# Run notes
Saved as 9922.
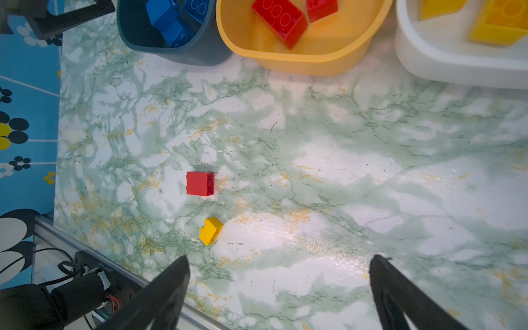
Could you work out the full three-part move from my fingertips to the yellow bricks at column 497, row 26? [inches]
6.9 inches to the right, 4.4 inches up and 4.5 inches forward
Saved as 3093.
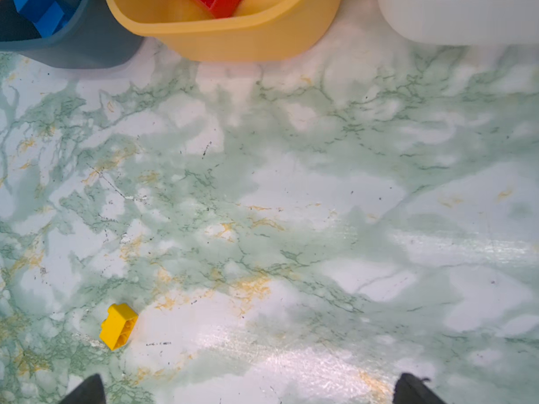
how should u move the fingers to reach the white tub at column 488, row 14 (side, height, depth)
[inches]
4.4 inches to the right, 4.2 inches up and 3.8 inches forward
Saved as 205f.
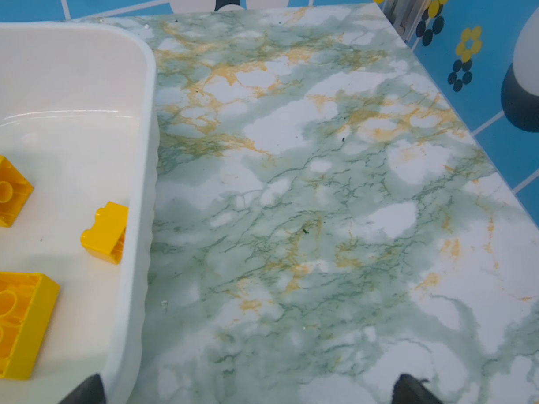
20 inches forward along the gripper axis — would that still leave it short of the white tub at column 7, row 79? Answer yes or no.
no
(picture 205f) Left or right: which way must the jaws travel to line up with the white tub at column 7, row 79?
left
